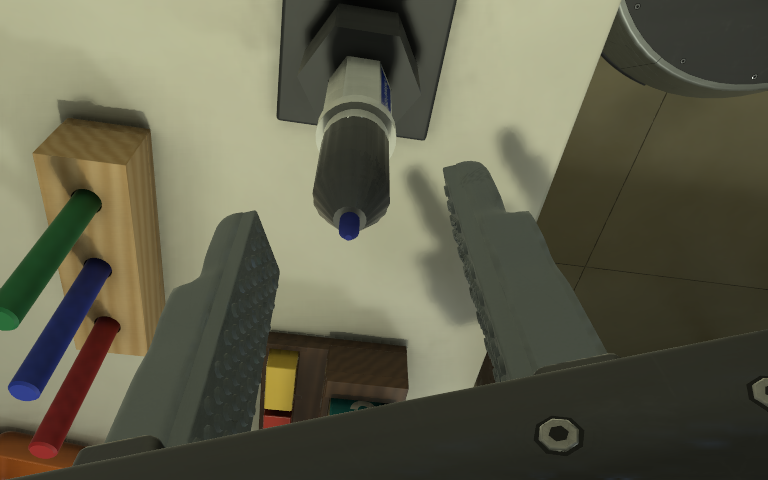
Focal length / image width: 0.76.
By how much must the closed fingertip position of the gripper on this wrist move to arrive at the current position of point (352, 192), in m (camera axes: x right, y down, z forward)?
(-0.003, -0.009, 0.024)

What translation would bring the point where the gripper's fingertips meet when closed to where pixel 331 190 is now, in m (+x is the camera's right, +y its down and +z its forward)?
(-0.009, -0.010, 0.026)

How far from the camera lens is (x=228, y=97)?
1.022ft

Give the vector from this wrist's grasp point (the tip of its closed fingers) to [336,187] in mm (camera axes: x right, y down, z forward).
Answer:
(-8, -11, 26)

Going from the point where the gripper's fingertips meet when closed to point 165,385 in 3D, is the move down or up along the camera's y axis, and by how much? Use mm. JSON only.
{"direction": "down", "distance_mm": 29}

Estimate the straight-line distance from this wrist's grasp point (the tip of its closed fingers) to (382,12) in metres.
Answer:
0.156

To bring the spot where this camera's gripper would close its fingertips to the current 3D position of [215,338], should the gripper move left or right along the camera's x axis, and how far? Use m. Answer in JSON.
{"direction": "left", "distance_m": 0.024}

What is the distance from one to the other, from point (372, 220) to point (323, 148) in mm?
34

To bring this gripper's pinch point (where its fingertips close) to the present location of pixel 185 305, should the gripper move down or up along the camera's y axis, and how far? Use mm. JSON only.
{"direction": "down", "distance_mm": 18}

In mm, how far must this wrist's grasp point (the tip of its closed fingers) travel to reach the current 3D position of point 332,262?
229

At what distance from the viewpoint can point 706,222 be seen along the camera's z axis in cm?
131.6

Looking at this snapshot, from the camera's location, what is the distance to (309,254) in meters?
0.375

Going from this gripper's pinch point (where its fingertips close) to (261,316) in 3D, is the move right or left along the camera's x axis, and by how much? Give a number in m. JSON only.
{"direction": "left", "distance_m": 0.021}

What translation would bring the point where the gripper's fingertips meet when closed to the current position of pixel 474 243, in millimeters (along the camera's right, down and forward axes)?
(24, 5, -39)

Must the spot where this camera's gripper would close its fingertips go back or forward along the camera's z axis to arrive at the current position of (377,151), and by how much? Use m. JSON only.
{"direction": "forward", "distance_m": 0.041}

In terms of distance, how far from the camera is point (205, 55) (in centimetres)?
29.8

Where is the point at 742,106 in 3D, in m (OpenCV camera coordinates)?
(0.698, -0.260, 1.151)

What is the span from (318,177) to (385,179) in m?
0.021

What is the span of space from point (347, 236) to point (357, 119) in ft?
0.177

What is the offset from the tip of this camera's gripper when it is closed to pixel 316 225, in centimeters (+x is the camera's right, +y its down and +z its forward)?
(-3.4, -0.4, 20.9)
